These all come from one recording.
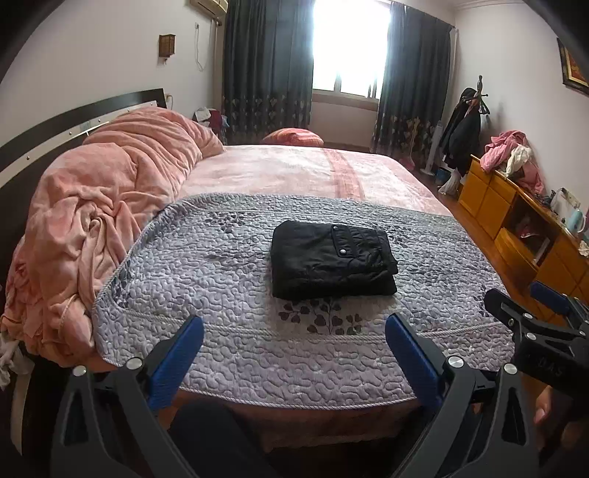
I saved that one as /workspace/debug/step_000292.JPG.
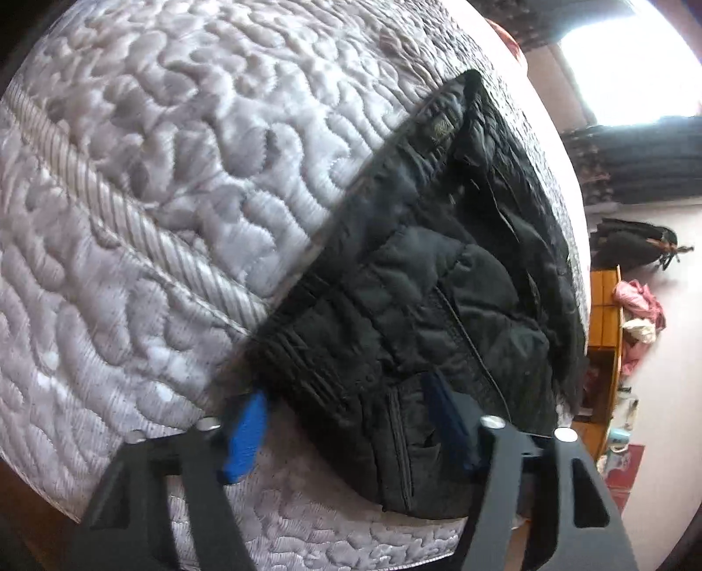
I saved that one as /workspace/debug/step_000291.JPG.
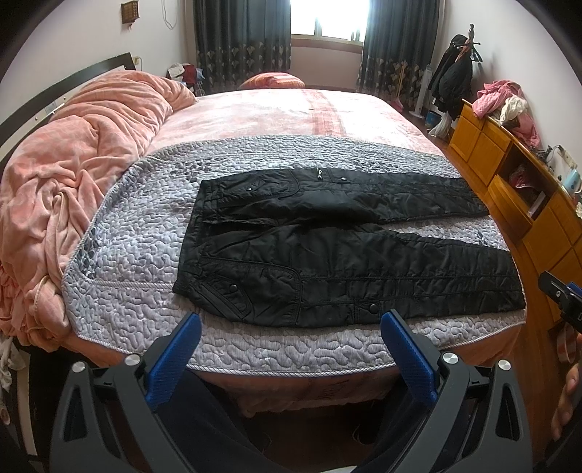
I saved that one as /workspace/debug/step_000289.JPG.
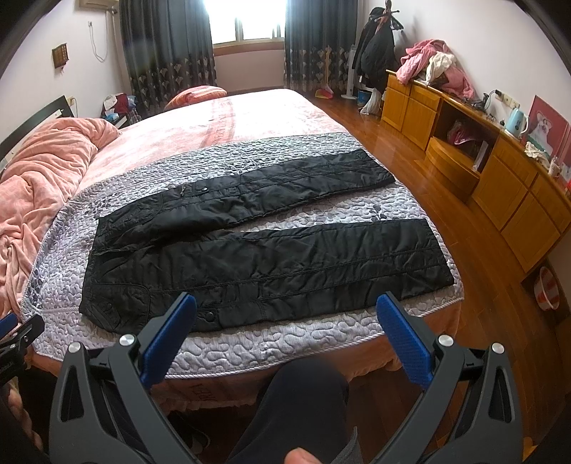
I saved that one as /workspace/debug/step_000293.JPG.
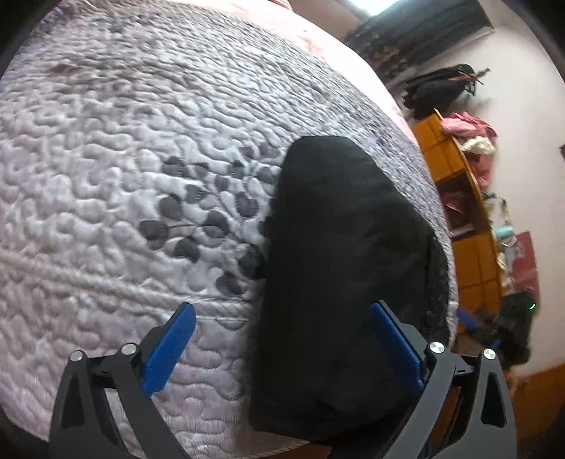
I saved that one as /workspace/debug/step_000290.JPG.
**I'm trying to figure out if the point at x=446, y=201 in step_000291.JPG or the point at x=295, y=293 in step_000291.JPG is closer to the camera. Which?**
point at x=295, y=293 in step_000291.JPG

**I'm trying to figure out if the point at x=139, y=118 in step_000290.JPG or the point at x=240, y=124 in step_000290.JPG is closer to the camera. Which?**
point at x=139, y=118 in step_000290.JPG

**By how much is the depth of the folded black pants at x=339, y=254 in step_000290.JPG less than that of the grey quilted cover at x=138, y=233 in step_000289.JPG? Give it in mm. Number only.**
336

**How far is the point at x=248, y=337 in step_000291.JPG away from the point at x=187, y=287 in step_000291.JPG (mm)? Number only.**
32

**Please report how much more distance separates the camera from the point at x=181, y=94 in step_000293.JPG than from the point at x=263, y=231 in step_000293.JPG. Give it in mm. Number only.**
1120

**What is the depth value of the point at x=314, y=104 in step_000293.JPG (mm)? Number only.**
2616

